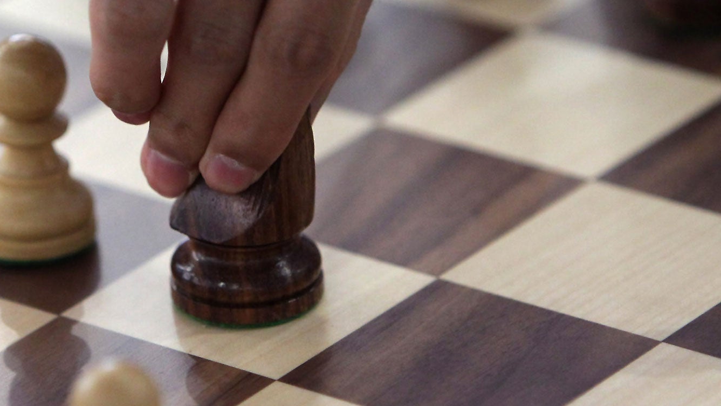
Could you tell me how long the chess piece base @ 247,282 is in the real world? approx. 33 millimeters
